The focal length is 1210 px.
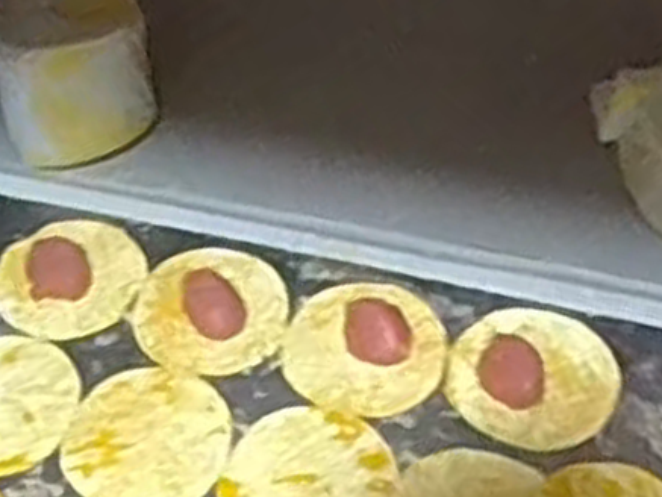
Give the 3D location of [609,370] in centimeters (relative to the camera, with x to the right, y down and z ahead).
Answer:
(13.8, 6.1, 61.9)

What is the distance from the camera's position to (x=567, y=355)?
626 mm

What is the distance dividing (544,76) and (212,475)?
0.483 meters

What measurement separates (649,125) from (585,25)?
0.951 ft

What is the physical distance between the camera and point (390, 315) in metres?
0.628

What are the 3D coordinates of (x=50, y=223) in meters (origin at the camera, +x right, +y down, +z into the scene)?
(-0.160, -0.015, 0.684)

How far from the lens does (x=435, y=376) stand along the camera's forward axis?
2.021 feet

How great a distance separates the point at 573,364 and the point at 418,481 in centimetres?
10.4

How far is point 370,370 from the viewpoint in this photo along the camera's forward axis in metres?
0.619

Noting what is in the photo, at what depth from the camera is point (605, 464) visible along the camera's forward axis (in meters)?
0.587

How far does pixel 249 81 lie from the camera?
3.175ft

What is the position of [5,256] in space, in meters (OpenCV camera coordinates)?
(-0.182, 0.004, 0.667)

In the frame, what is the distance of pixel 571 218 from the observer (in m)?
0.719

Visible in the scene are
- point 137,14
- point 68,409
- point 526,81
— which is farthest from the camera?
point 526,81

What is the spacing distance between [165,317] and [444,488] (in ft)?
0.565

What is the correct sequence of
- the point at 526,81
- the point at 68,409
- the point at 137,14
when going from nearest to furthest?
the point at 68,409 → the point at 137,14 → the point at 526,81

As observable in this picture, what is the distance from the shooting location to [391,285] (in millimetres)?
659

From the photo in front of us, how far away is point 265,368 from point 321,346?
3.2 cm

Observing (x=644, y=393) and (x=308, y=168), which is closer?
(x=644, y=393)

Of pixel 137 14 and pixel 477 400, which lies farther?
pixel 137 14

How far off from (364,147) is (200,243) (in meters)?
0.318

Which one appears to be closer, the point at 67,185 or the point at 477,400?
the point at 477,400

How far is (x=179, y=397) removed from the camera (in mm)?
609
